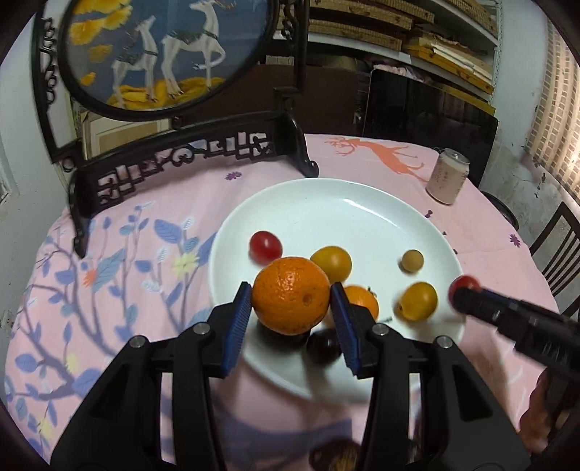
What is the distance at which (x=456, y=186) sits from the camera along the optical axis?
0.304 m

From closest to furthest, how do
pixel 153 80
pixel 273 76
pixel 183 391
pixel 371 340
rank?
1. pixel 183 391
2. pixel 371 340
3. pixel 153 80
4. pixel 273 76

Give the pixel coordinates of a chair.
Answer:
[547,230]

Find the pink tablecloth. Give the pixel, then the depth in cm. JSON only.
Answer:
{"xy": [144, 225], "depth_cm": 24.2}

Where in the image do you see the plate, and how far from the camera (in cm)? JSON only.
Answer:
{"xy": [326, 202], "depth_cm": 28.0}

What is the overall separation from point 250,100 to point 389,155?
726mm

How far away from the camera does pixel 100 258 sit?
0.204m

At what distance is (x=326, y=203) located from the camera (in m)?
0.280

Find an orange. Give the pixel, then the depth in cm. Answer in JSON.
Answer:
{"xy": [290, 294], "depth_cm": 10.6}

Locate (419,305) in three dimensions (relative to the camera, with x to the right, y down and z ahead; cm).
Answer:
(11.1, 6.5, 16.0)

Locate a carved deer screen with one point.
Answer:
[159,54]

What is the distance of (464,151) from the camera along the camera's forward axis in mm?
1115

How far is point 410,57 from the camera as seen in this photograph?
754mm

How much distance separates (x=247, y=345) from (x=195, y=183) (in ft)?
0.864

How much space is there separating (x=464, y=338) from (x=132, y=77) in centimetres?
48.9

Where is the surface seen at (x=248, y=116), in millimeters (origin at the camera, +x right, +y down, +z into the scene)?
(-64, -173, 304)

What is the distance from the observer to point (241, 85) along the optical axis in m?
0.832

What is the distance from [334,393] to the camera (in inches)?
4.68

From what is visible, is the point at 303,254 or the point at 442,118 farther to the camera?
the point at 442,118

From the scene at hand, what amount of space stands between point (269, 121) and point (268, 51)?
31.90 inches

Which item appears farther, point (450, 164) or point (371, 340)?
point (450, 164)

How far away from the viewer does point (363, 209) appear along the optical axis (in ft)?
0.915
